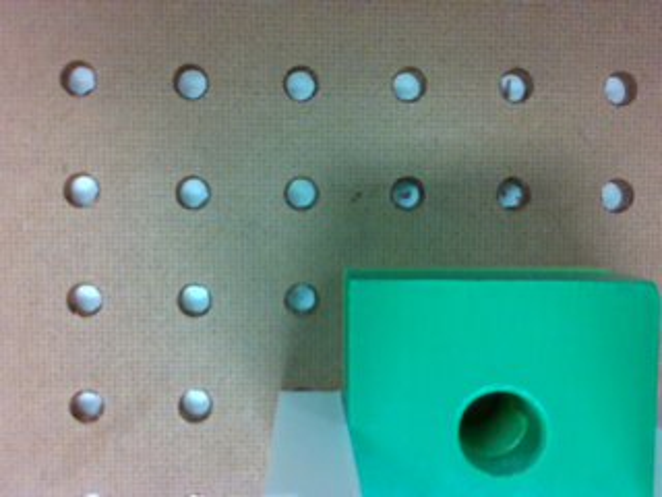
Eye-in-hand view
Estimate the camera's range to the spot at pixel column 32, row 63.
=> ~14.5 centimeters
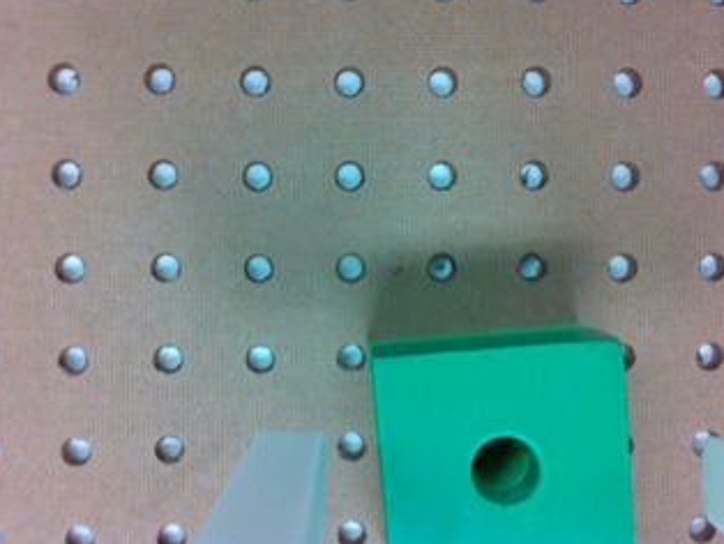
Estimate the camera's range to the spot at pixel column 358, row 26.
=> ~19.1 centimeters
